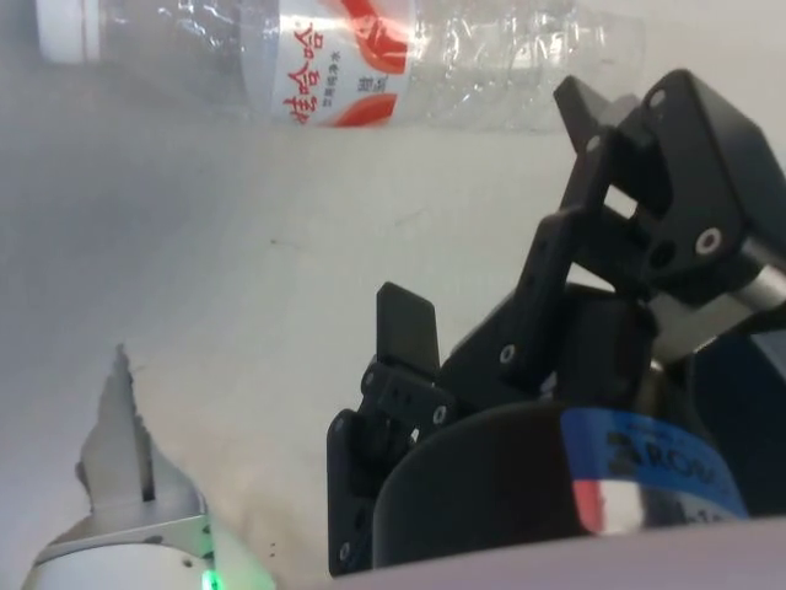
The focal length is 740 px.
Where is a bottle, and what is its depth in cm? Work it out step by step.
Position in the image: (459, 64)
Edges: (127, 66), (639, 66)
Span in the image = 639 - 127 = 512 px
True span: about 19.6 cm
Depth = focal length * true span / span in the image = 740 * 19.6 / 512 = 28.3 cm
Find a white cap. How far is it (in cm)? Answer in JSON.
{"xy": [69, 23], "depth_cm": 23.7}
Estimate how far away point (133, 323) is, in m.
0.396
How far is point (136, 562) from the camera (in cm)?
51.8
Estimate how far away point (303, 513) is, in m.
0.591
